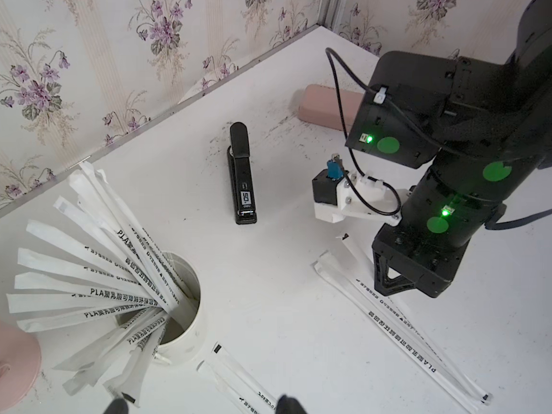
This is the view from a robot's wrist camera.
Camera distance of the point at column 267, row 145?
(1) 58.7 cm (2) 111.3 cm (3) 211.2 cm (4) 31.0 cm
(1) 58.7 cm
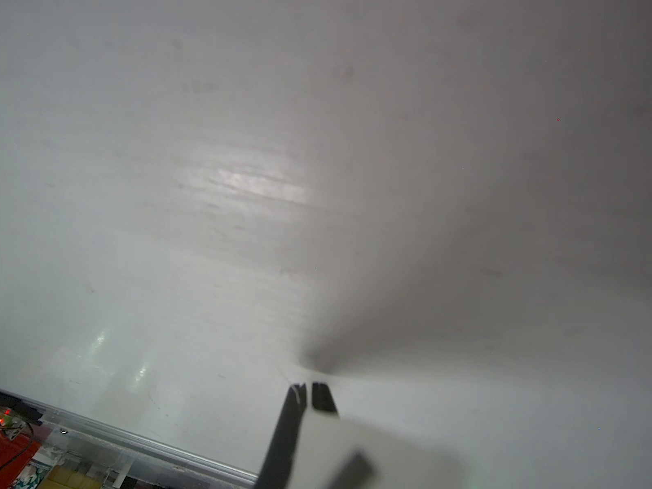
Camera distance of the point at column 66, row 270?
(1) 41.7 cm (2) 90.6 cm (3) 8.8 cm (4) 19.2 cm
(3) 8.8 cm
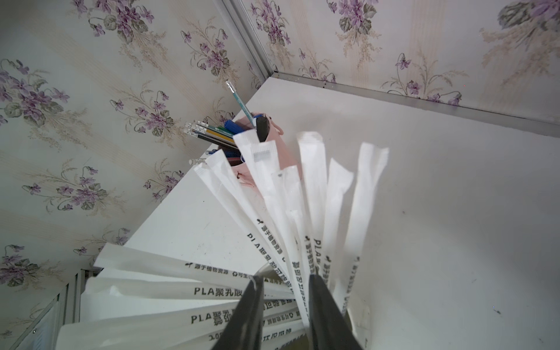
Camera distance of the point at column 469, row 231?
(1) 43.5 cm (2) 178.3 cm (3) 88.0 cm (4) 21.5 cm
(4) 21.5 cm
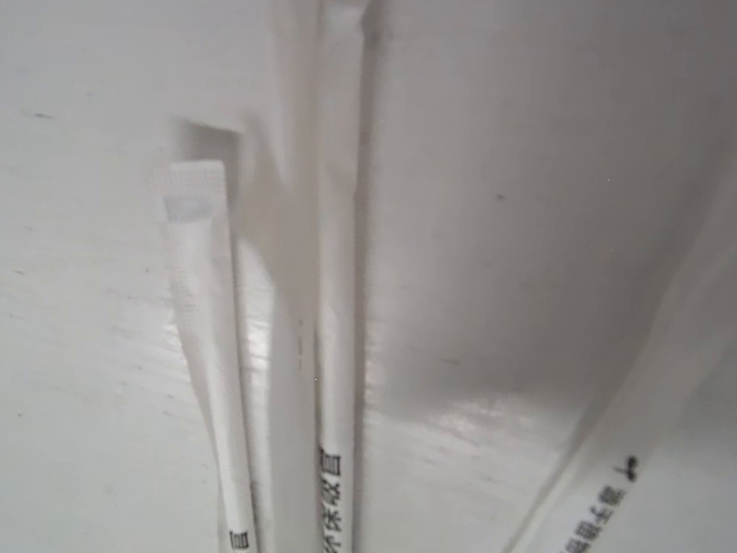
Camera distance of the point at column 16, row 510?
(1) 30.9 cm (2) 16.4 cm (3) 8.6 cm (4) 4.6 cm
(2) 16.4 cm
